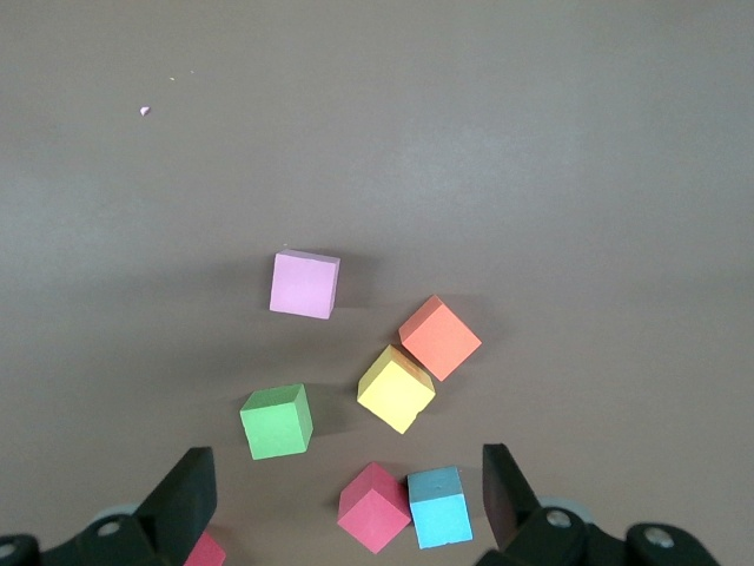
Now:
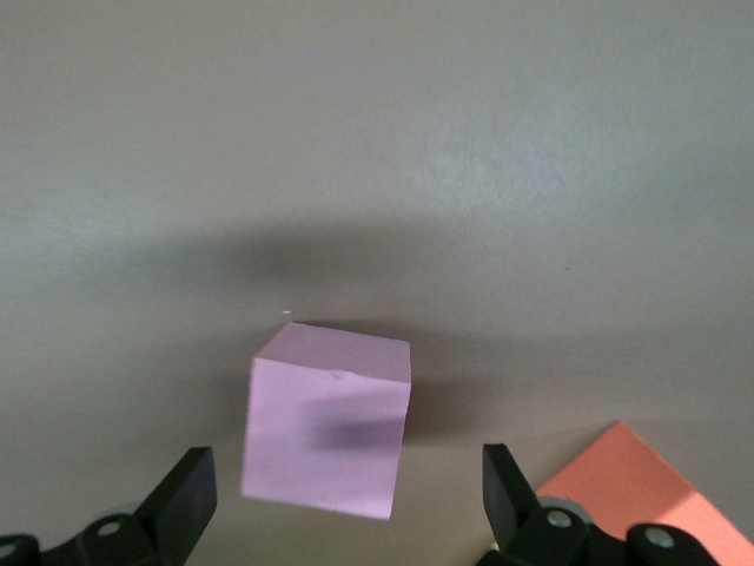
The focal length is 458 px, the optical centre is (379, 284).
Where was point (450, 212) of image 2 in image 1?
[358, 200]
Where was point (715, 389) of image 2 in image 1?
[474, 280]
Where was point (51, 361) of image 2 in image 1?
[172, 267]
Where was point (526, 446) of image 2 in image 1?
[393, 307]
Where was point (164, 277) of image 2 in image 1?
[229, 227]
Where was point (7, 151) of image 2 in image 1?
[159, 168]
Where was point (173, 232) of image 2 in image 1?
[234, 207]
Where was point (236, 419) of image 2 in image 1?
[260, 294]
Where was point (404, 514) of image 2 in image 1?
[338, 341]
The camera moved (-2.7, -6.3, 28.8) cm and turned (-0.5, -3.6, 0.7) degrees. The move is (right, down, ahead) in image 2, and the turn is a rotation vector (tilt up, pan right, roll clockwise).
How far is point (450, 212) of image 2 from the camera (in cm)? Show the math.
In image 1: (358, 200)
Lens distortion: small
With the camera's turn undone = (358, 200) rotated by (0.5, 3.6, -0.7) degrees = (386, 196)
Shift in x = 386 - 450 = -64 px
Pixels from centre = 386 - 379 = 7 px
Depth = (focal length * move right - pixels from centre * move ahead) / shift = (458 * (-2.7) - 7 * 28.8) / (-64) = (-1236.6 - 201.6) / (-64) = -1438.2 / (-64) = 22.5 cm
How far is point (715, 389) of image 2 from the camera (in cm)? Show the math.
In image 1: (474, 280)
Lens distortion: small
With the camera's turn undone = (474, 280) rotated by (0.5, 3.6, -0.7) degrees = (504, 275)
Shift in x = 504 - 715 = -211 px
Pixels from centre = 504 - 379 = 125 px
Depth = (focal length * move right - pixels from centre * move ahead) / shift = (458 * (-2.7) - 125 * 28.8) / (-211) = (-1236.6 - 3600) / (-211) = -4836.6 / (-211) = 22.9 cm
